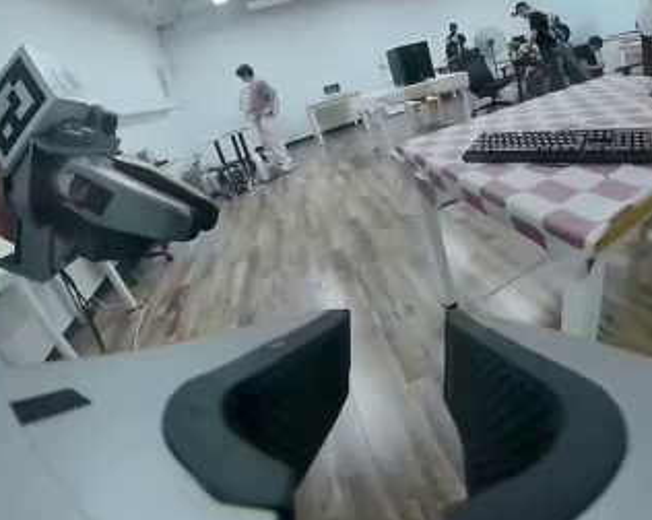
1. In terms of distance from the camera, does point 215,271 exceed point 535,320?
Yes.
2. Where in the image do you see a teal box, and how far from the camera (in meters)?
I can't find the teal box in this picture.
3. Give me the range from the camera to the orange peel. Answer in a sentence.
The camera can't see the orange peel from here.
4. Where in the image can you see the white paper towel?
No white paper towel in view, so I can't say.
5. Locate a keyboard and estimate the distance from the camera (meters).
560,147, 0.52 meters
